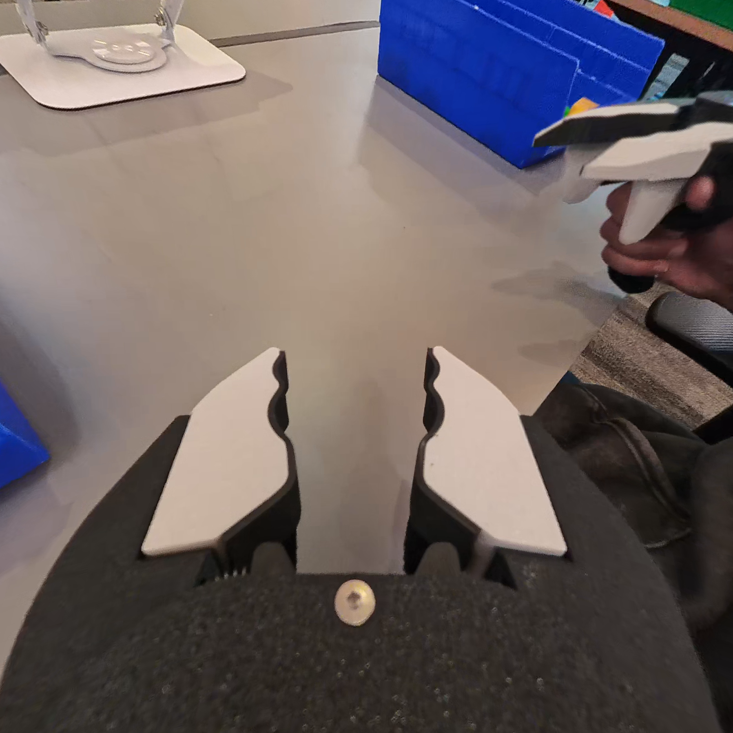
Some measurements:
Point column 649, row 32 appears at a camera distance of 123.0 centimeters.
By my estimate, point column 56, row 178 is 26.7 centimeters from the camera.
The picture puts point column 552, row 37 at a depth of 46.7 centimeters.
